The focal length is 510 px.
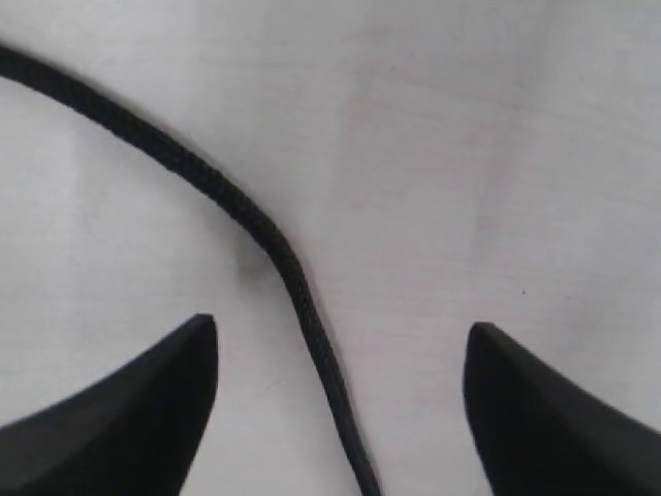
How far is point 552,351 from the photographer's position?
0.171 m

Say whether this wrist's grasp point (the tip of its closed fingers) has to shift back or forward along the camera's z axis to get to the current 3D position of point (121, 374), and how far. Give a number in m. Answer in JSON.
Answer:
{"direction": "back", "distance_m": 0.033}

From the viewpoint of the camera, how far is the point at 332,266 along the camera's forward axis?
0.150 m

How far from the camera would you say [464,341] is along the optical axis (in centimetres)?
16.5

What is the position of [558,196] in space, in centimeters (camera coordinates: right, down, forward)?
(6.7, -0.9, 15.0)

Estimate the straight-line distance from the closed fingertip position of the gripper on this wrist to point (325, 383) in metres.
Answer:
0.043

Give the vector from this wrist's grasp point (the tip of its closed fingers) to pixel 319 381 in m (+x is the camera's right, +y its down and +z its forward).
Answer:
(-0.005, 0.016, 0.044)

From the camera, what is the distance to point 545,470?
0.262 ft

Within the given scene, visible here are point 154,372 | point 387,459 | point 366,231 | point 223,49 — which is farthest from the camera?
point 387,459

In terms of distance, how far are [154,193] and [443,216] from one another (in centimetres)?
8.1

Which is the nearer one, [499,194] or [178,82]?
[178,82]

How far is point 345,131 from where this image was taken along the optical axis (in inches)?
5.33

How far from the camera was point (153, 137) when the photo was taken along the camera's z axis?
0.127m

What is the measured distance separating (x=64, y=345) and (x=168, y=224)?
0.049 m

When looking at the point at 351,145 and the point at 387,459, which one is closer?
the point at 351,145

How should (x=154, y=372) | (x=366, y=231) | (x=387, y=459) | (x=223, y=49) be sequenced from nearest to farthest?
(x=154, y=372) < (x=223, y=49) < (x=366, y=231) < (x=387, y=459)

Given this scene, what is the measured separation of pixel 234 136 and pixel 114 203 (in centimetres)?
3.7

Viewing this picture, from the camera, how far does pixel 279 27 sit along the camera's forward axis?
124 mm

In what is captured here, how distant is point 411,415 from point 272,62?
0.123 meters

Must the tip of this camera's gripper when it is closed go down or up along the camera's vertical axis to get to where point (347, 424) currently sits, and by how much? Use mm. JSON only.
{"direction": "down", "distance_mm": 30}

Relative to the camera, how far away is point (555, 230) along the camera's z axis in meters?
0.154

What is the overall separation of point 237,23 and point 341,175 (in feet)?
0.151

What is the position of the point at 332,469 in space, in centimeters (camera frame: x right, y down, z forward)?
(0.1, 8.4, 17.8)

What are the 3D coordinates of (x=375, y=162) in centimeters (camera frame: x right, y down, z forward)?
(1.2, -1.8, 14.0)

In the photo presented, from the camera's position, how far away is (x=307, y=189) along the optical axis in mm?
140

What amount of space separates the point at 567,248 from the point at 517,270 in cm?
1.6

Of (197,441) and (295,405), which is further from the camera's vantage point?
(295,405)
